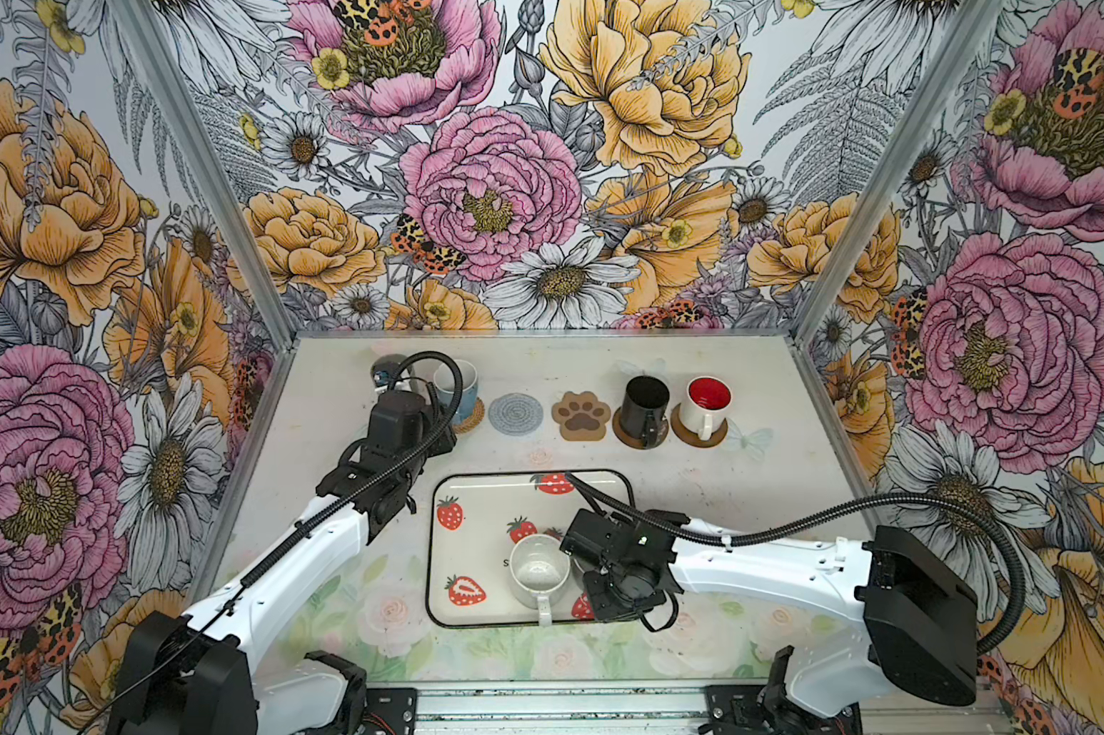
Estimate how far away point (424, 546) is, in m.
0.915
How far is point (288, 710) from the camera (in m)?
0.543
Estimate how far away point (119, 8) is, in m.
0.761
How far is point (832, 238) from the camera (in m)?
1.102
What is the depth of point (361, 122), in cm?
92.6
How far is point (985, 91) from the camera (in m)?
0.799
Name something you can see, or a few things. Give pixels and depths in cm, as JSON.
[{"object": "cork paw print coaster", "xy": [580, 417], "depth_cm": 109.8}, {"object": "grey-blue woven round coaster", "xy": [512, 414], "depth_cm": 109.4}, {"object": "scratched brown wooden round coaster", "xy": [618, 419], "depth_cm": 107.5}]
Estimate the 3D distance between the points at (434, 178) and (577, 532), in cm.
69.6
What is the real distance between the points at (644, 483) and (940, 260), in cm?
60.6
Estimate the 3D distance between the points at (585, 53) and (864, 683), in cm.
90.7
